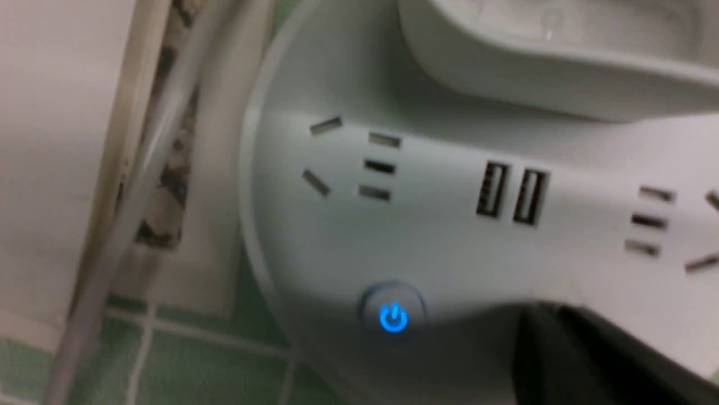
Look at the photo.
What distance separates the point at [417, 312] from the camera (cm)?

12.5 cm.

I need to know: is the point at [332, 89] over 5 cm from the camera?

Yes.

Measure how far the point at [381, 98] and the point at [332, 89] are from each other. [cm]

1.2 cm.

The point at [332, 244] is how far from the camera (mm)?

125 mm.

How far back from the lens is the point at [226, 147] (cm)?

14.9 cm.

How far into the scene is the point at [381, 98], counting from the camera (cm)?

11.9 cm.

